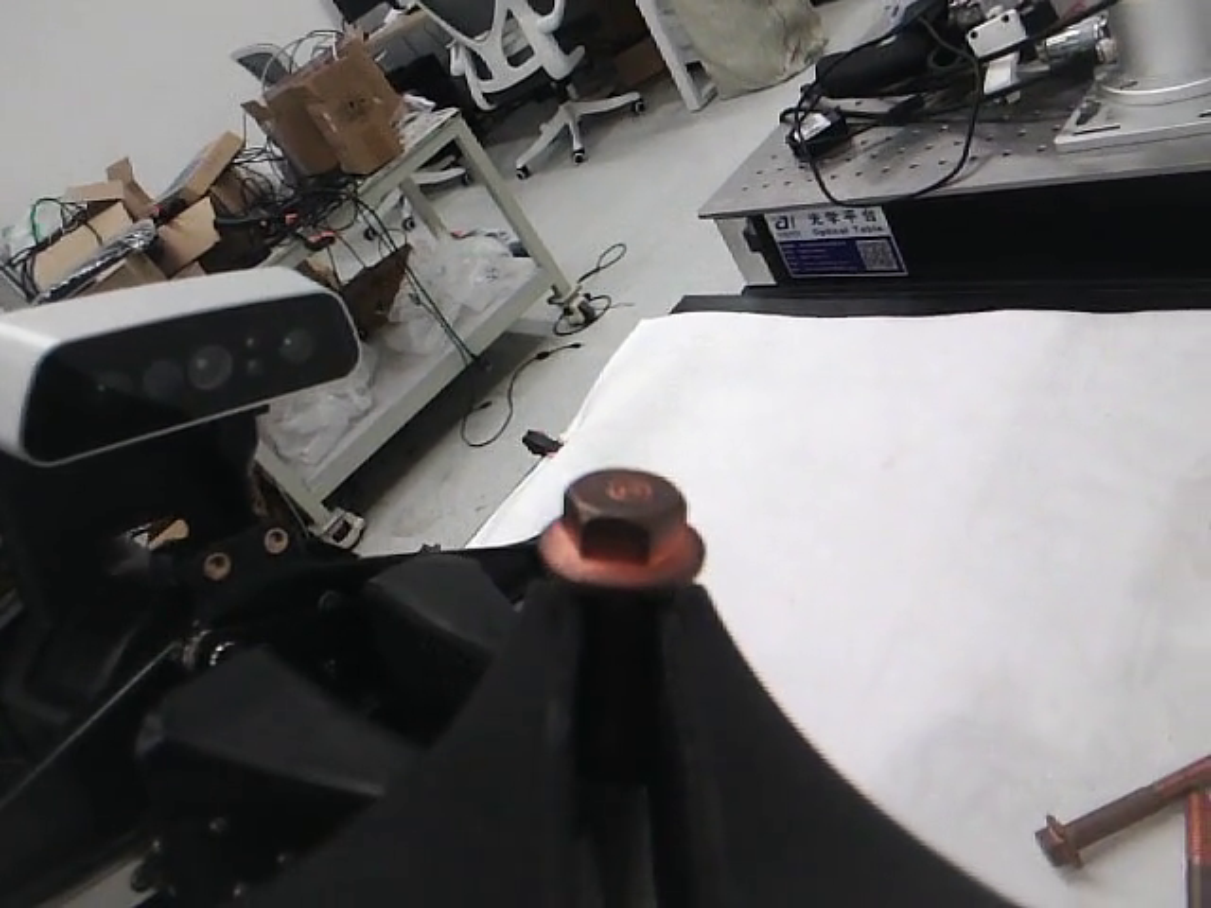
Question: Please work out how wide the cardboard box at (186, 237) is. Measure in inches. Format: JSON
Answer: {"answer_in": 3.8}

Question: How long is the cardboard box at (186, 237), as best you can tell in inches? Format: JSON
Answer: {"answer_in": 5.8}

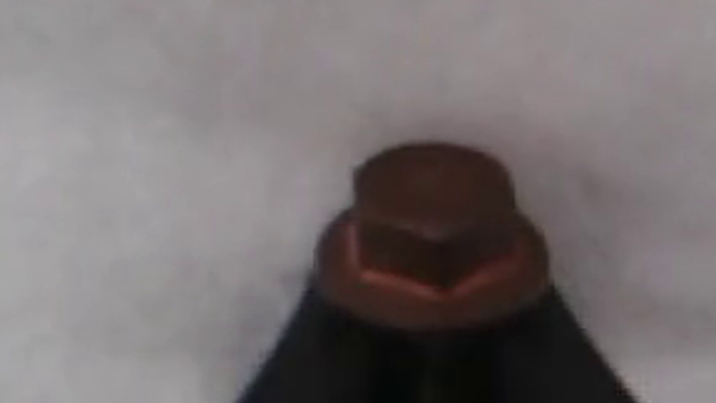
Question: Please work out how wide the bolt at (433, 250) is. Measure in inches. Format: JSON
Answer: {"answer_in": 0.8}

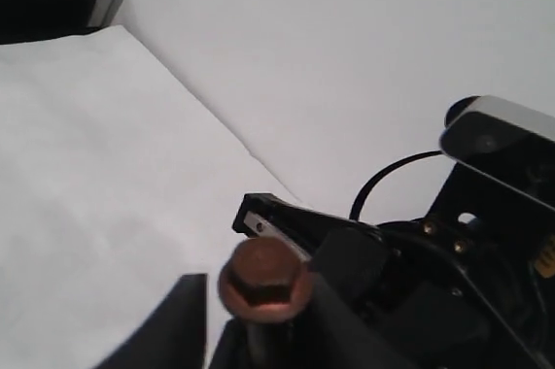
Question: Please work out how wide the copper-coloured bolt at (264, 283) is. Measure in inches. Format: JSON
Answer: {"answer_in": 0.7}

